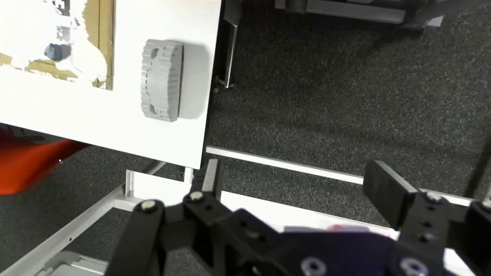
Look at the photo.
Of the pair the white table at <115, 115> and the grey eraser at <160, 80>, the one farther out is the white table.
